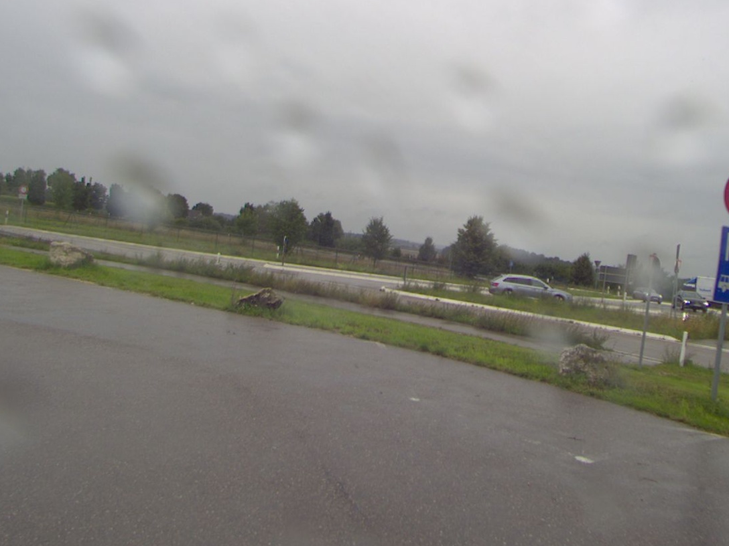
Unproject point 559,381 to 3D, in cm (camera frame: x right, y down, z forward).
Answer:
(247, 133, 827)

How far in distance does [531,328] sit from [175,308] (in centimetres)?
1456

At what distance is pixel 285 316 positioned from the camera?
37.5ft

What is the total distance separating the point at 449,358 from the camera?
363 inches

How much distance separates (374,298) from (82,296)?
49.8ft

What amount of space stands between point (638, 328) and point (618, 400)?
2163 cm

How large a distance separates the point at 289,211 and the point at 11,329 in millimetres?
45472

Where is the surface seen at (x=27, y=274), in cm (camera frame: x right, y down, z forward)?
(-664, 1, 1352)

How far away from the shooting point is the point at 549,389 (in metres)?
7.86

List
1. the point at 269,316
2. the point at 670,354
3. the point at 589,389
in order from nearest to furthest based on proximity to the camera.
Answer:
the point at 589,389, the point at 269,316, the point at 670,354

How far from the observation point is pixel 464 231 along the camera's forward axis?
2260 inches

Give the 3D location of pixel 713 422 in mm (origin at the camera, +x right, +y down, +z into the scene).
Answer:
(3825, 1580, 7076)

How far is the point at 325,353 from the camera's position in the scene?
27.7 feet

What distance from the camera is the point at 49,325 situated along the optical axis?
27.6ft

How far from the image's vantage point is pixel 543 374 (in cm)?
848

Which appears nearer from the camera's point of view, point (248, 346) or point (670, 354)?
point (248, 346)

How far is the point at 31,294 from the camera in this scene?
10.8 meters

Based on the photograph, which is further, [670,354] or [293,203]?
[293,203]

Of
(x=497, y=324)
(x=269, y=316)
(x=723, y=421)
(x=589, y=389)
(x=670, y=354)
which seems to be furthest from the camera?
(x=497, y=324)

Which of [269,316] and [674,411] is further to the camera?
[269,316]

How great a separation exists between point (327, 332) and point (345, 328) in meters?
0.48

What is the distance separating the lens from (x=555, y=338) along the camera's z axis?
21775 millimetres

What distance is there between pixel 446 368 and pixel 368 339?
209 cm
